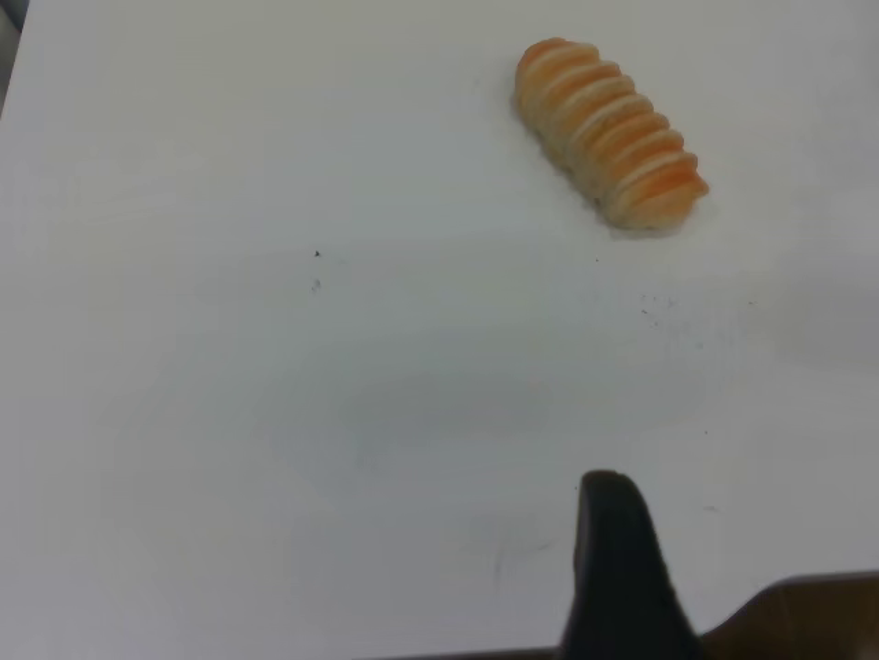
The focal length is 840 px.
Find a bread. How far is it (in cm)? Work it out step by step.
Position in the image: (621, 151)
Opposite edges: (527, 49), (683, 219)
Span in pixels = sqrt((683 - 527)^2 + (219 - 49)^2) = 231 px
Actual span ≈ 12.6 cm
Distance from the camera = focal length * actual span / span in pixels = 840 * 12.6 / 231 = 45.8 cm
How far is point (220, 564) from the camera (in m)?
0.379
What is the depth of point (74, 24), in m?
0.557
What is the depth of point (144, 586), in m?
0.375
